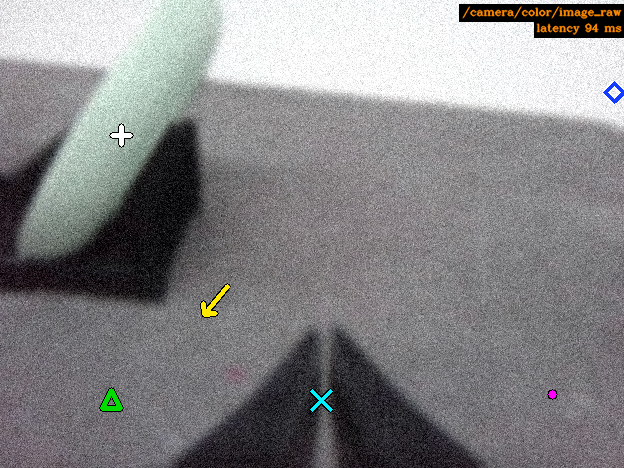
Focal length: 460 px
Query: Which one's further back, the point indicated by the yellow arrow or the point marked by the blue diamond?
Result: point marked by the blue diamond
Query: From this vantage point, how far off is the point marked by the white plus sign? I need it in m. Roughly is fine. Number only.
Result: 0.21
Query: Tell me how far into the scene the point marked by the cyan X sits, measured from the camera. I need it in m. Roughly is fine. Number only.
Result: 0.24
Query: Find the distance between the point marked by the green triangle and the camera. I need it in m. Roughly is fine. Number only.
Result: 0.24
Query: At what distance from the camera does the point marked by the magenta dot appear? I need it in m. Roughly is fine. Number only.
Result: 0.26
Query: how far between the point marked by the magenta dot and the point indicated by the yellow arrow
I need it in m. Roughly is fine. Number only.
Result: 0.21
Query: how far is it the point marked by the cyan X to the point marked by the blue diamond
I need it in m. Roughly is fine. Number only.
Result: 0.69
